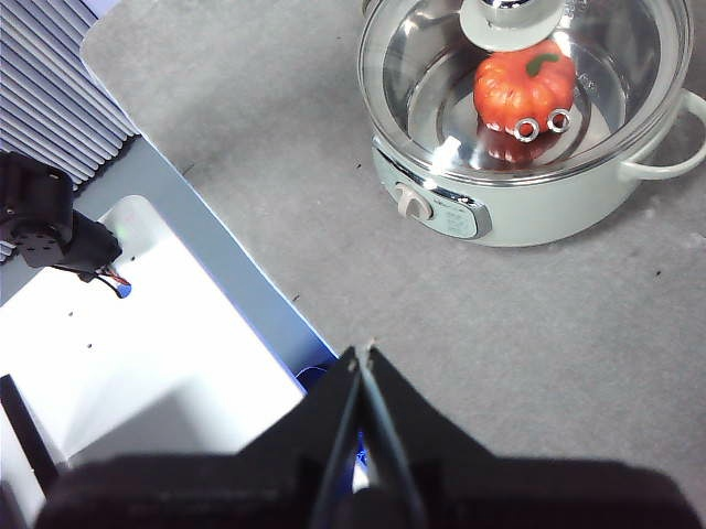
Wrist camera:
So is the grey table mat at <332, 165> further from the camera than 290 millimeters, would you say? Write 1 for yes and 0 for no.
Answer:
1
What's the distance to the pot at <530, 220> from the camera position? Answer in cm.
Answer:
38.4
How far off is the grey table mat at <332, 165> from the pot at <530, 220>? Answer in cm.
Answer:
23.9
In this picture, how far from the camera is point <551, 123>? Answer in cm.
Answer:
40.1
